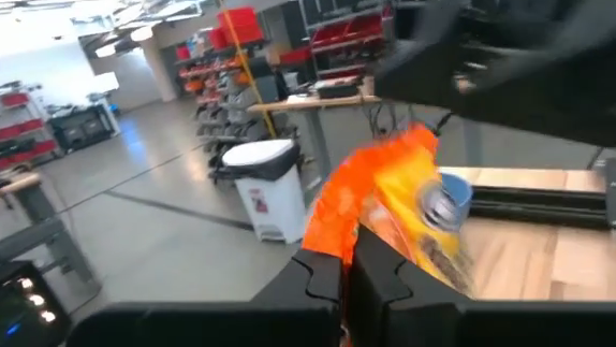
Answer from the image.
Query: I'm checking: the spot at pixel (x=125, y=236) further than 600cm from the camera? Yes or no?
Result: no
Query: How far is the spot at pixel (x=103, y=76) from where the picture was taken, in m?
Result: Somewhere near 5.095m.
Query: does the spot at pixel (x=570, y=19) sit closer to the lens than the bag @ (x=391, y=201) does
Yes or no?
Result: no
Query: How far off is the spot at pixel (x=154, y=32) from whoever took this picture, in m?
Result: Around 5.065m.
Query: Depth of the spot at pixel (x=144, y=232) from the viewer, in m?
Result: About 2.835m.
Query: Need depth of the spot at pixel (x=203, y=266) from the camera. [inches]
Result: That's 85.4in.
